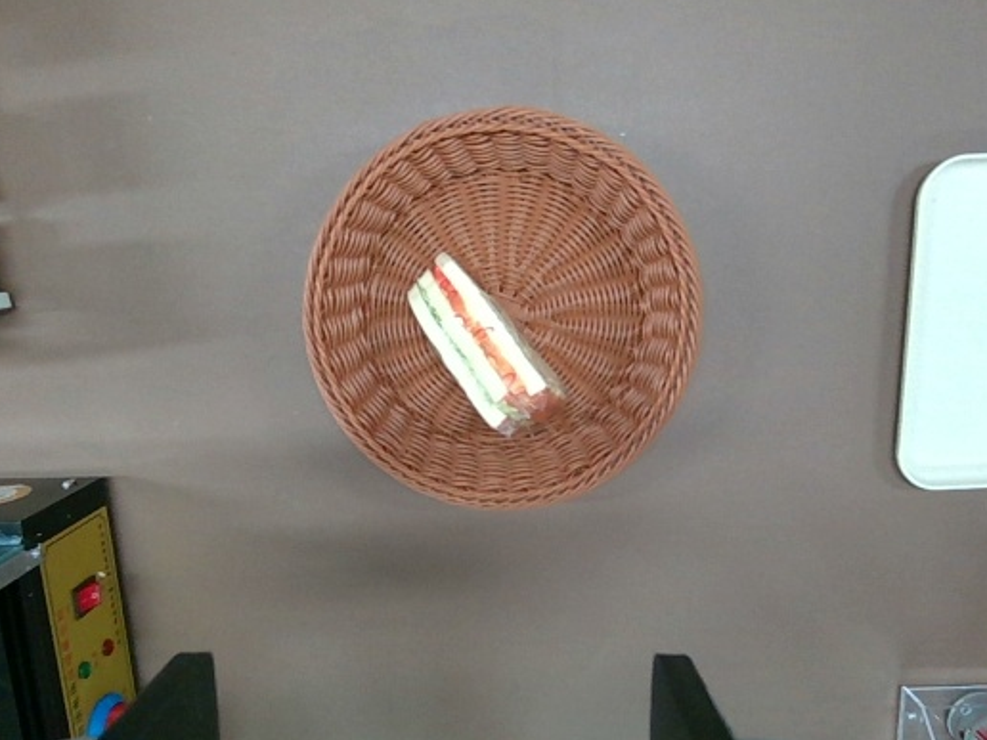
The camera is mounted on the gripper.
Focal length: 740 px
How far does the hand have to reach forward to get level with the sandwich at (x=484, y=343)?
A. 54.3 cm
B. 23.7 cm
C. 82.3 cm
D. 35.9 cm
D
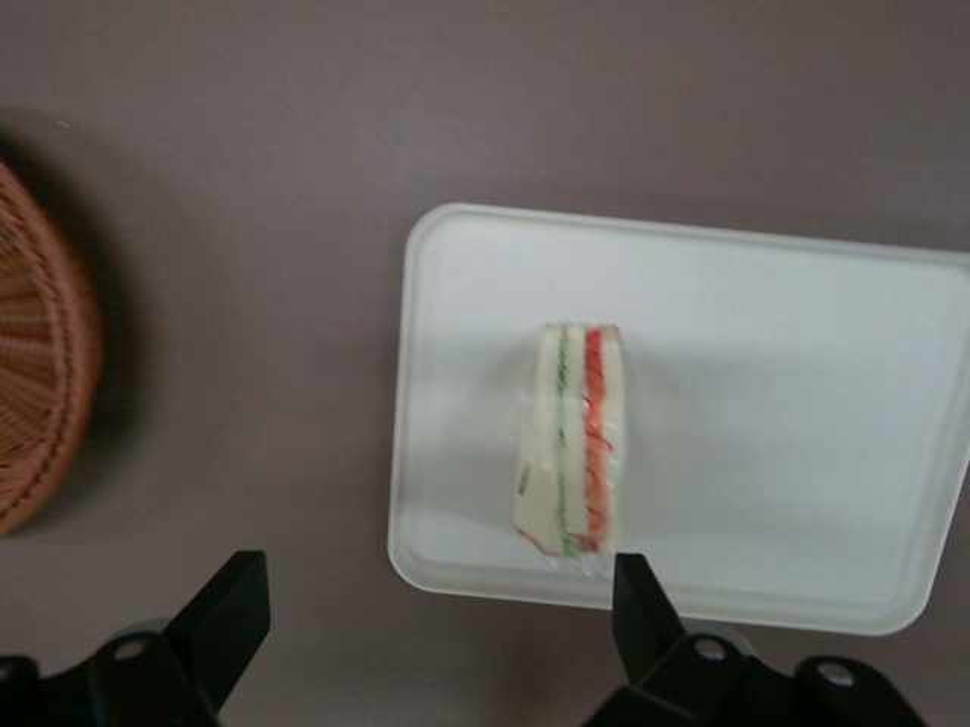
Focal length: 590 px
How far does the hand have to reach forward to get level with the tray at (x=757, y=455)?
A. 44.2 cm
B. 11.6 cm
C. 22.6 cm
C
